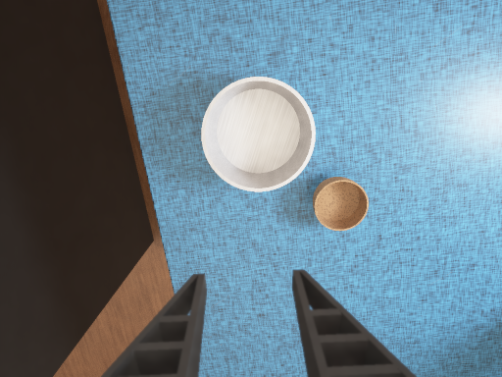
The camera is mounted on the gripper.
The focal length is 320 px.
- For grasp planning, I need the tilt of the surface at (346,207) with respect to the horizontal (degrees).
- 0°.
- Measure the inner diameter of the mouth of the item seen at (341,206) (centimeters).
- 6.2 cm.
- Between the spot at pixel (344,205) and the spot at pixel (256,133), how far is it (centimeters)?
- 14.9 cm.
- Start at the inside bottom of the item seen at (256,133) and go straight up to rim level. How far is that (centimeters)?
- 4.8 cm.
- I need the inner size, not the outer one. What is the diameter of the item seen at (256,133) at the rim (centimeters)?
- 11.8 cm.
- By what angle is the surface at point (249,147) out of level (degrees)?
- 0°.
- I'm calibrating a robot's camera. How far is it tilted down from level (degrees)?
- 74°.
